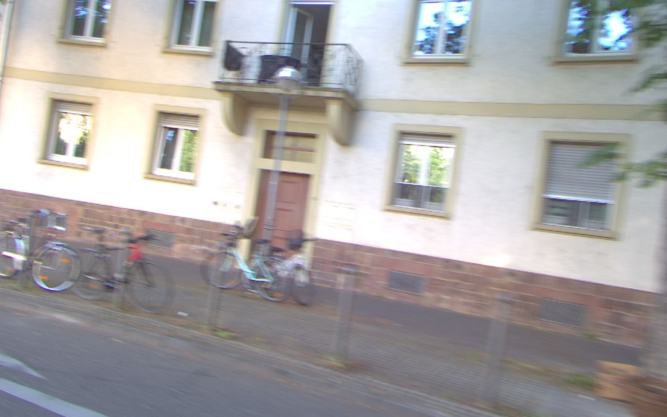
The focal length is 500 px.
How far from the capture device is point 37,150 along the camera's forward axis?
13.3 meters

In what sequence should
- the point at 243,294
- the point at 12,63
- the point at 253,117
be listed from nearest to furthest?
the point at 243,294
the point at 253,117
the point at 12,63

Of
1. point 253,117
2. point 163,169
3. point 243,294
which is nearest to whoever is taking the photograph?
point 243,294

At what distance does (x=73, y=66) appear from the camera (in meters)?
13.3

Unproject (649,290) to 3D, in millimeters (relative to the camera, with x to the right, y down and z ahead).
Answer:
(5306, 1329, 8051)

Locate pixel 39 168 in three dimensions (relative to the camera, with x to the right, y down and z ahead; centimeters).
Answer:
(-751, -98, 1326)

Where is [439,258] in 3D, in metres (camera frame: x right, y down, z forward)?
(2.13, 0.96, 9.82)

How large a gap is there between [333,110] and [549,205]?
462 cm

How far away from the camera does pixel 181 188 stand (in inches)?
486

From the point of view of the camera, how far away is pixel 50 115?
13.4 m

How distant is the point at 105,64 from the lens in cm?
1309

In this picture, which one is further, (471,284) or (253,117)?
(253,117)

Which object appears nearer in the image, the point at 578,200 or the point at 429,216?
the point at 578,200

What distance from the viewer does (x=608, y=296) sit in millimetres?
8325

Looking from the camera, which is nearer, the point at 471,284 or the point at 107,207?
the point at 471,284

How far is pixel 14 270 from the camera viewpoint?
7.56m

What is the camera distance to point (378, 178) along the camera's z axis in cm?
1063

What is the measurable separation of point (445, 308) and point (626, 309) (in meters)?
3.15

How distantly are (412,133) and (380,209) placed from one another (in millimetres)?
1662

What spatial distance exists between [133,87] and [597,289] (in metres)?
11.4

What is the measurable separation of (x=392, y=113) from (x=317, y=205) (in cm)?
255

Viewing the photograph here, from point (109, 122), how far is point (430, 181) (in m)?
8.20

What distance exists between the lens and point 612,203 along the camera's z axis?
28.2 feet
